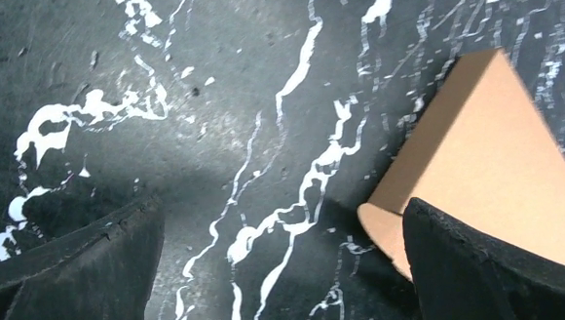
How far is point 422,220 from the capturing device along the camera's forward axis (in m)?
0.128

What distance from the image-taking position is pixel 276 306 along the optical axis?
0.236 m

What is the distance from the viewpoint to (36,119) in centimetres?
17.3

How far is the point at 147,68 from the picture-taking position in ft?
0.633

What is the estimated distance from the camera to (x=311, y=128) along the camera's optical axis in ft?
0.778

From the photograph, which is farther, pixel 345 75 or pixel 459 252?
pixel 345 75

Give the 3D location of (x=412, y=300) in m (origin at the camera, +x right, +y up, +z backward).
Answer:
(0.090, -0.096, -0.288)

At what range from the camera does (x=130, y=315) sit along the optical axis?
119 millimetres

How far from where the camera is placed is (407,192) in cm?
24.1

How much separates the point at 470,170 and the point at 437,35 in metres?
0.093

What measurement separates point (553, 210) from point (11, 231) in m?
0.345

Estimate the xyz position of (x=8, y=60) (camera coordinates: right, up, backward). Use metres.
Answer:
(-0.109, 0.039, -0.167)

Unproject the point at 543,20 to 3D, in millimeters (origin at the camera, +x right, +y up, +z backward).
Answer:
(213, 114, -337)

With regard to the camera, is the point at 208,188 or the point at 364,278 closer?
the point at 208,188

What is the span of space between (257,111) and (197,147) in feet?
0.122

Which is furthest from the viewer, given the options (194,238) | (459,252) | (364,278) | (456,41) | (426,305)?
(456,41)

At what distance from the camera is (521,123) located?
283 mm

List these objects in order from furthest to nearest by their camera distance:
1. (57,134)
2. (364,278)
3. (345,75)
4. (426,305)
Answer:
(364,278), (345,75), (57,134), (426,305)

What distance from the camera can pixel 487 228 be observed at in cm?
27.6

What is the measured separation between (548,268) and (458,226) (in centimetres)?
3.0

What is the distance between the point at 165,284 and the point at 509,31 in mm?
301

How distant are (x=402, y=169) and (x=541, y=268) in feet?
0.563

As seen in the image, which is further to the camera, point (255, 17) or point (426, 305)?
point (255, 17)
